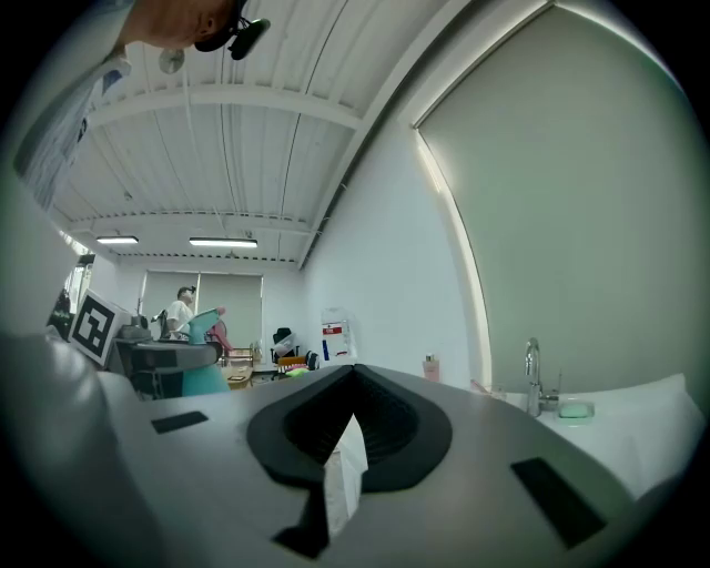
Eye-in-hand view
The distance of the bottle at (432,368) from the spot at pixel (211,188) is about 2.92 m.
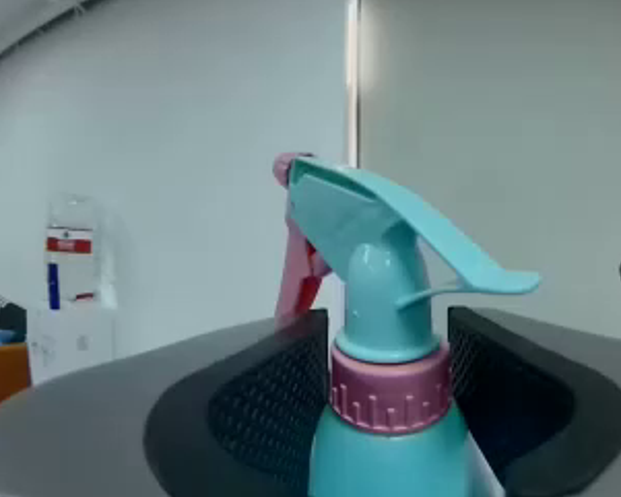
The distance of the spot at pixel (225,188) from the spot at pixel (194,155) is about 0.22 m.
